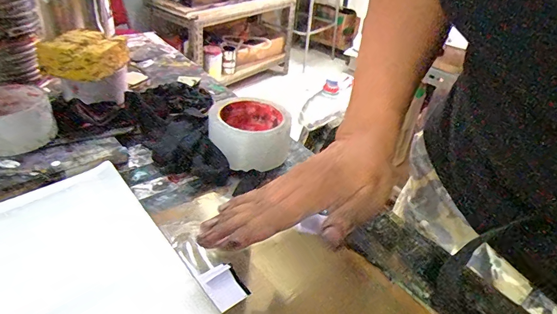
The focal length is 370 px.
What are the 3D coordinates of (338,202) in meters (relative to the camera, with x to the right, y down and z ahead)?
(0.048, 0.036, 0.297)

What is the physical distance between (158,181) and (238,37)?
219.7 cm

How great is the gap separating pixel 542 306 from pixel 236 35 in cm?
233.4

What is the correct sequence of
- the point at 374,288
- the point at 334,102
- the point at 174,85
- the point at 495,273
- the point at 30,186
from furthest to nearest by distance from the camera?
the point at 334,102
the point at 174,85
the point at 495,273
the point at 30,186
the point at 374,288

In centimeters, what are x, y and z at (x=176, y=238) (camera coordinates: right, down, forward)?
(-9.5, 7.6, 34.7)

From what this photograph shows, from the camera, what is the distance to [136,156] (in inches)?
17.10

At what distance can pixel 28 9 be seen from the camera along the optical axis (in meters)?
0.46

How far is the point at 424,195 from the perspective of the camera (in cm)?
47.0

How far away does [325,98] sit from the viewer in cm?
161.2

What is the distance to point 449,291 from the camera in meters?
0.33

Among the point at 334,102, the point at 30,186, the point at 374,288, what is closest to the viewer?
the point at 374,288

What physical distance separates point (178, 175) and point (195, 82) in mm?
214

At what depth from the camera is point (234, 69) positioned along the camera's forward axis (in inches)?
90.49

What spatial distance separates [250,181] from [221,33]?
6.795ft

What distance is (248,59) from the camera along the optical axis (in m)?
2.45

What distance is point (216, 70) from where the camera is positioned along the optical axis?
2161 millimetres

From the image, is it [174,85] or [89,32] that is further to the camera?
[174,85]

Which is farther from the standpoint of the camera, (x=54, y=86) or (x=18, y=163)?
(x=54, y=86)

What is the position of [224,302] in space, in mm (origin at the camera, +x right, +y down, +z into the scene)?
(-43, 116, 298)

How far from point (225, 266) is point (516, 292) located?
31.6 cm

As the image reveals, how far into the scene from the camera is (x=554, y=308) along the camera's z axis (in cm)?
37.2

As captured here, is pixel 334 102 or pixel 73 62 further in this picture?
pixel 334 102

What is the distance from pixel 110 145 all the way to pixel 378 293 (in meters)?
0.32
